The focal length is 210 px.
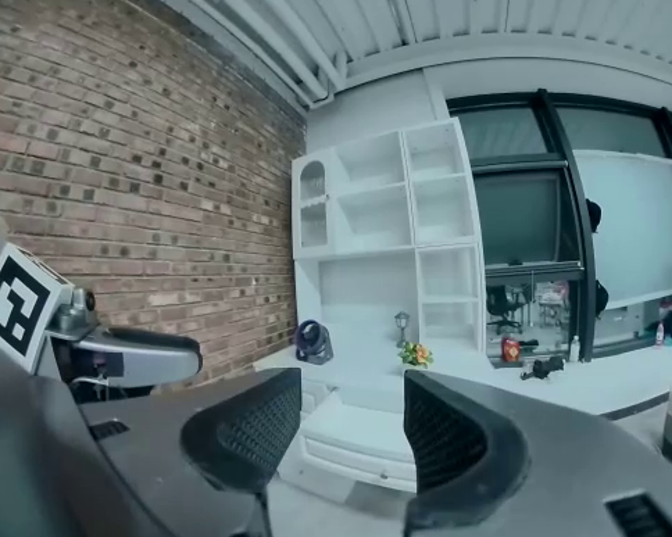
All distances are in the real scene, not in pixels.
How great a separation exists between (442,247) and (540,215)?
112.6 centimetres

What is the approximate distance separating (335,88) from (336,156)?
68.3cm

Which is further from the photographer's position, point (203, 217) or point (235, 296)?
point (235, 296)

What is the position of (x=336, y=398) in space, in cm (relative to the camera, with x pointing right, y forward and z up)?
(-0.3, 72.3, -49.5)

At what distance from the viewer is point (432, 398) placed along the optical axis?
0.079 meters

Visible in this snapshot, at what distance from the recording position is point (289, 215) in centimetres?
142.6

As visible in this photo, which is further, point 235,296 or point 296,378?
point 235,296

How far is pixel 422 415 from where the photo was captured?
8.4cm

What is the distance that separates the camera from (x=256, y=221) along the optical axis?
1.155 metres

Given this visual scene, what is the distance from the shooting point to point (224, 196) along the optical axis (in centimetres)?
97.0

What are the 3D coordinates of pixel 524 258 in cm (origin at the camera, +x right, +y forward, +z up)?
(137.8, 121.5, 7.3)

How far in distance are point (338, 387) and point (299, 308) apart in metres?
0.581

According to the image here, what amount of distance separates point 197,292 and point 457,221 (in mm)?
1349

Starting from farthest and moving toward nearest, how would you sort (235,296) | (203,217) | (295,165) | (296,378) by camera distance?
(295,165) → (235,296) → (203,217) → (296,378)

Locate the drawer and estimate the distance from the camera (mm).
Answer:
[363, 457], 422 mm

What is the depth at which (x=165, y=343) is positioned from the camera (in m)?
0.138

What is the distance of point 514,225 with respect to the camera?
48.98 inches

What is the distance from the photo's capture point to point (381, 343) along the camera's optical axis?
1.118 metres
